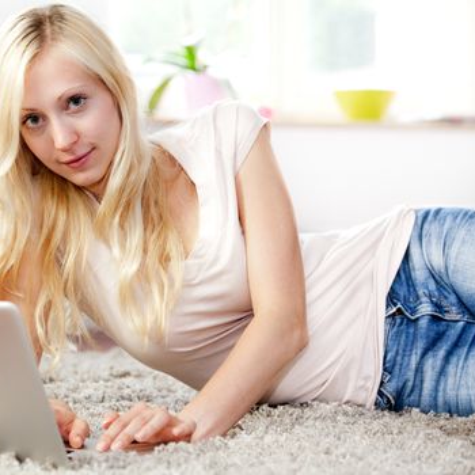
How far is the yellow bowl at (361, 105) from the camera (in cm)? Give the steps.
Edge pixels: (334, 94), (394, 94)
True span ~ 19.7 cm
Apparent span = 394 - 334 = 60 px
Focal length ~ 1060 px
Depth = focal length * true span / apparent span = 1060 * 19.7 / 60 = 348.0 cm
